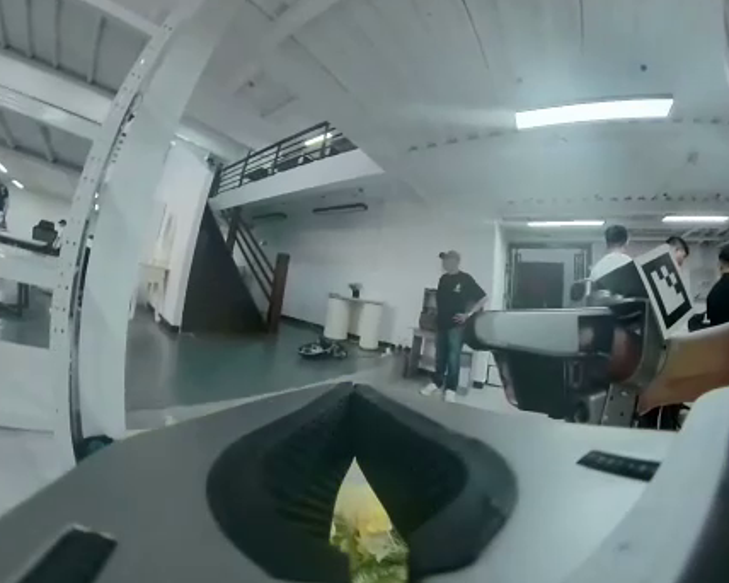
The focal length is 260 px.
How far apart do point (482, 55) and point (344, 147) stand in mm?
2976

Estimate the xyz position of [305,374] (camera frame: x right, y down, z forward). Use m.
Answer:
(-0.567, 0.820, 2.474)

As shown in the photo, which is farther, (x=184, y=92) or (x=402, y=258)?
(x=402, y=258)

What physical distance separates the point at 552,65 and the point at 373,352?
12.601 ft

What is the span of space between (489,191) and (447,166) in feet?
3.209

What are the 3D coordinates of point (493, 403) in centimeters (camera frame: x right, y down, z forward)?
(158.3, 141.9, 297.3)

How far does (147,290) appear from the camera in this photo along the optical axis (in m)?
3.474

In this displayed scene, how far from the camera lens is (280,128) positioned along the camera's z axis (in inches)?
232.08

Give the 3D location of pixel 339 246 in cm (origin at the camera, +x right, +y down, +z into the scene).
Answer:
(-47.1, -85.5, 481.1)

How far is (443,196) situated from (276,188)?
2901 millimetres

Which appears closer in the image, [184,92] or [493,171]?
[184,92]

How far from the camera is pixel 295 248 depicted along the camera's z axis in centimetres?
537.3

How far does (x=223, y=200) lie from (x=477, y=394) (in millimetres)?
6282

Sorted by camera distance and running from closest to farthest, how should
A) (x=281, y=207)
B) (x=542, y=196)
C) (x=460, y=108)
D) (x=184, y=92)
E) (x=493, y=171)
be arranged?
1. (x=184, y=92)
2. (x=460, y=108)
3. (x=493, y=171)
4. (x=542, y=196)
5. (x=281, y=207)

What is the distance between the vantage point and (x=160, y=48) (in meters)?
0.488

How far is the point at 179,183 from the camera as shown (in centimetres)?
333.7

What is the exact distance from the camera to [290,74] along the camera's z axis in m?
1.498

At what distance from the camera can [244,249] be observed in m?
4.816

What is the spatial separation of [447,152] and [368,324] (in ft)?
8.896

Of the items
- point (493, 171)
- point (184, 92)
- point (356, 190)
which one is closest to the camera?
point (184, 92)

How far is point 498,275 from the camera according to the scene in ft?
11.724

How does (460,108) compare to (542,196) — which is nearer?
(460,108)

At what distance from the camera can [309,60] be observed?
1535 millimetres
